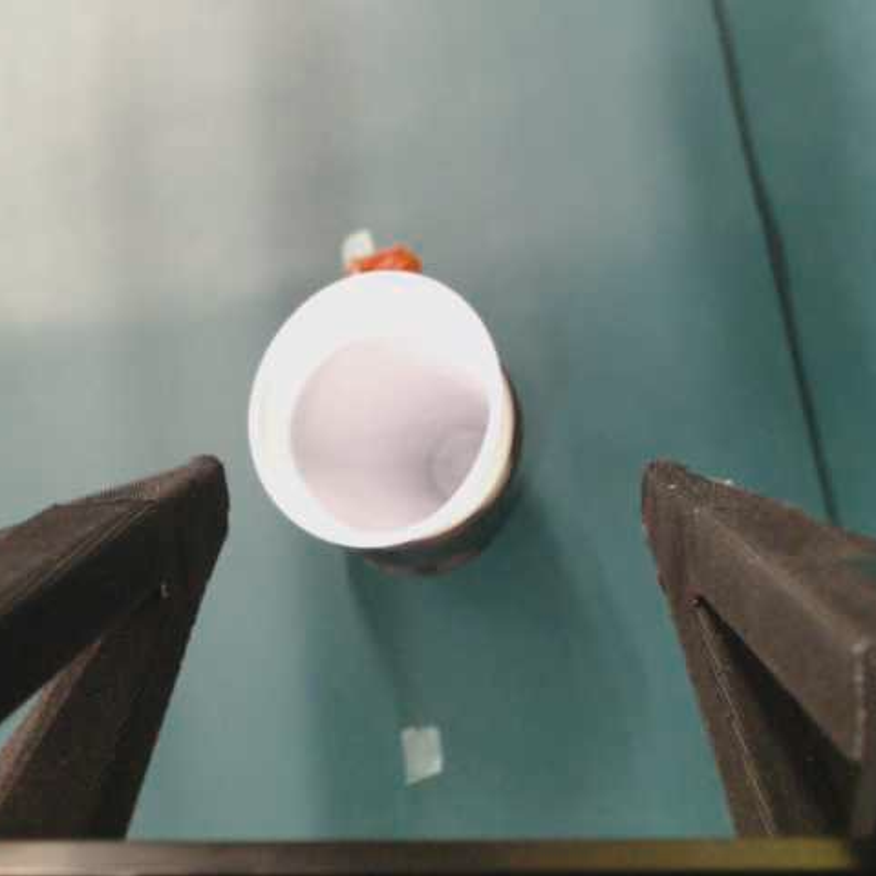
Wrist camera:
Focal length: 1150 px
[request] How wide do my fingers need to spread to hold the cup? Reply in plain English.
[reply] The real-world width of the cup is close to 78mm.
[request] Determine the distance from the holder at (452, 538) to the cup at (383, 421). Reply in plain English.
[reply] The distance from the holder to the cup is 51mm.
